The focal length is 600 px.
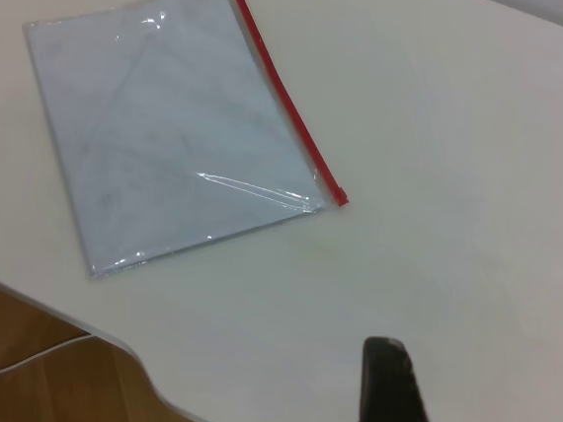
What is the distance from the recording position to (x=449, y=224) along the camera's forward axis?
0.555m

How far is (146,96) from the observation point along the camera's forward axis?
0.598 meters

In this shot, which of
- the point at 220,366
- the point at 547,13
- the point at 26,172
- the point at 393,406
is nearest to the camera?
the point at 393,406

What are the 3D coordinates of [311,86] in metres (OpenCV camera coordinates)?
(0.031, -0.130, 0.629)

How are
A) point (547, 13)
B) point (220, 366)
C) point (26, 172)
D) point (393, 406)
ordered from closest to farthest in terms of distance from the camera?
point (393, 406)
point (220, 366)
point (26, 172)
point (547, 13)

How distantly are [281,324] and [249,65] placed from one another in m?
0.289

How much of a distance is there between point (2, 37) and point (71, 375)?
0.806m

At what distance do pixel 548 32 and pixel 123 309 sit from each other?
1.871ft

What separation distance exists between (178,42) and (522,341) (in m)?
0.443

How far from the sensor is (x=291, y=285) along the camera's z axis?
1.660ft

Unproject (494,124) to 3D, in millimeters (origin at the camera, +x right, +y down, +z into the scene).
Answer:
(218, -89, 626)

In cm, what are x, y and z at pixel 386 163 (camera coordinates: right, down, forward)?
(10.2, -4.6, 58.5)

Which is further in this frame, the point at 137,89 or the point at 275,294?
the point at 137,89

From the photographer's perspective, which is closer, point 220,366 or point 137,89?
point 220,366

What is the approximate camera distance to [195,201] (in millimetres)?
539

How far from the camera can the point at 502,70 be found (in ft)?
2.195

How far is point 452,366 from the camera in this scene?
1.587 feet

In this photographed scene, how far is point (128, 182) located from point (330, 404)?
26.1cm

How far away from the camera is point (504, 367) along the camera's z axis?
488mm

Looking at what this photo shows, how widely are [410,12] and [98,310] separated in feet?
1.589

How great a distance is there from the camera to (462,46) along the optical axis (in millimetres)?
683

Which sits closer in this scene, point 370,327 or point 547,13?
point 370,327

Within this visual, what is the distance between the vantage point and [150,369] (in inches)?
18.03
